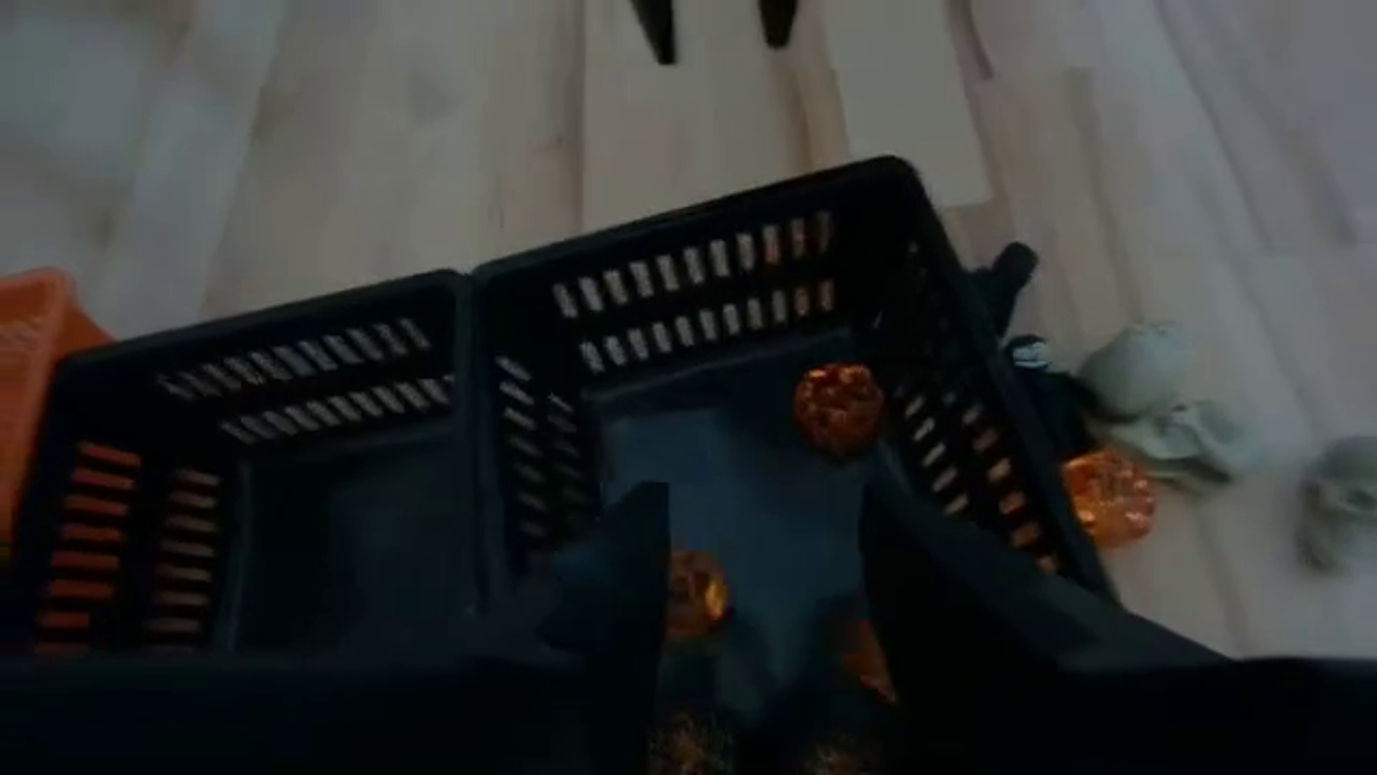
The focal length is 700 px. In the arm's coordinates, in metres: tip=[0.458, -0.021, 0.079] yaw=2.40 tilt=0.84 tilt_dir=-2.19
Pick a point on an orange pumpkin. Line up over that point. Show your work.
Orange pumpkin: at (689, 593)
Where the gripper would land: (774, 605)
Error right in the picture ~ -0.021 m
Error up in the picture ~ 0.002 m
Picture right, in the arm's axes = (cos(yaw), sin(yaw)) = (cos(2.40), sin(2.40)) = (-0.737, 0.675)
Picture up, in the arm's axes = (-sin(yaw), cos(yaw)) = (-0.675, -0.737)
Move = error right * picture right + error up * picture up = -0.021 * (-0.737, 0.675) + 0.002 * (-0.675, -0.737) = (0.014, -0.016) m
Goal = tip + move = (0.458, -0.021) + (0.014, -0.016) = (0.472, -0.037) m
Distance to move = sqrt(0.014**2 + (-0.016)**2) = 0.021 m
Lined up before moving (within 0.02 m)? 0.021 >= 0.02, so no
